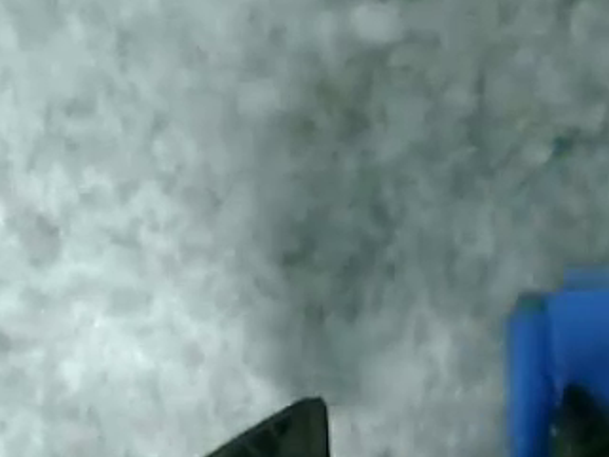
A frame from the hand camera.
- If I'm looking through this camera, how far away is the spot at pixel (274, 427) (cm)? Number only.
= 11.4
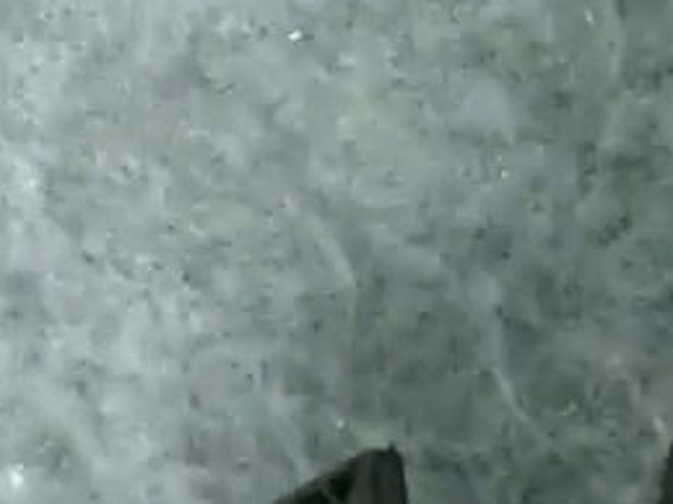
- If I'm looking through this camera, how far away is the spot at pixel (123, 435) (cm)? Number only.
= 14.8
